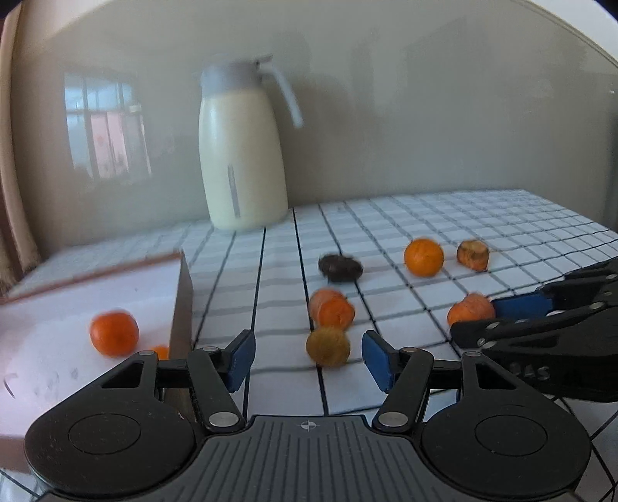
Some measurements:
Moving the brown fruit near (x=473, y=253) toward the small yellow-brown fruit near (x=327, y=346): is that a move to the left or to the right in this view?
left

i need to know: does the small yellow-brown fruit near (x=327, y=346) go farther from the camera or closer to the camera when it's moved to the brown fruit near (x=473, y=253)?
farther

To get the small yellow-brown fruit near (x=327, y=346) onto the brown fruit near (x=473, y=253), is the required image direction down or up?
up

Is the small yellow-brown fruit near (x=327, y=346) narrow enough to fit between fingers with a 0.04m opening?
yes

